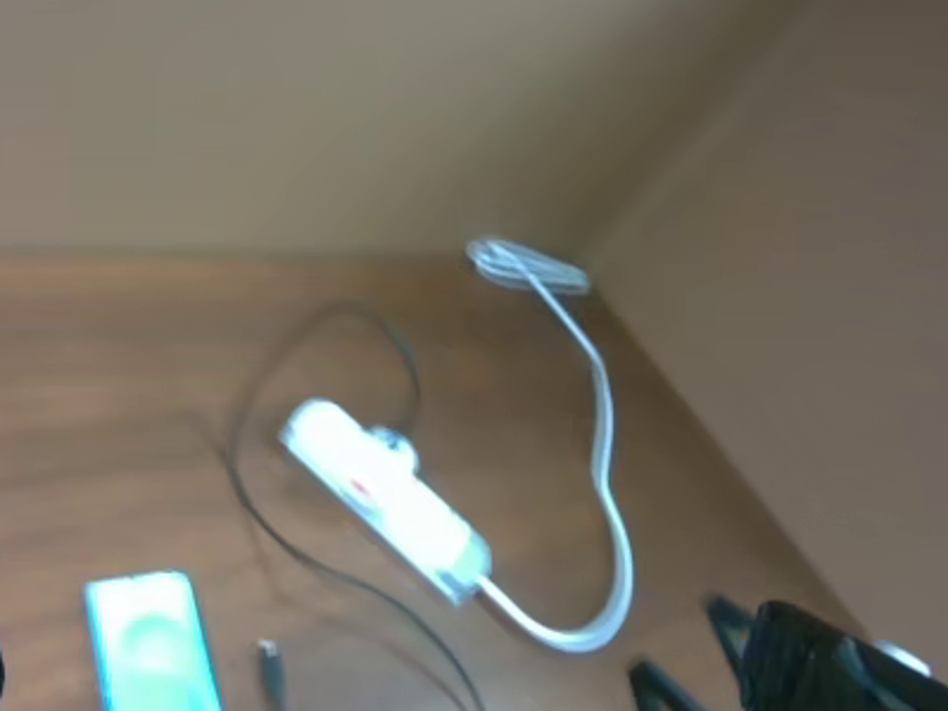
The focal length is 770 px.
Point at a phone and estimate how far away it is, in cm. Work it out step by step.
Location: (165, 709)
Opposite edges: (103, 697), (215, 676)
Size in the image = sqrt((215 - 103)**2 + (697 - 676)**2) = 114 px
Actual size ~ 7.1 cm
Depth = focal length * actual size / size in the image = 770 * 7.1 / 114 = 48.0 cm
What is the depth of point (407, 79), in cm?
73.0
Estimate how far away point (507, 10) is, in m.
0.72
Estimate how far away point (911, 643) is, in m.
0.84
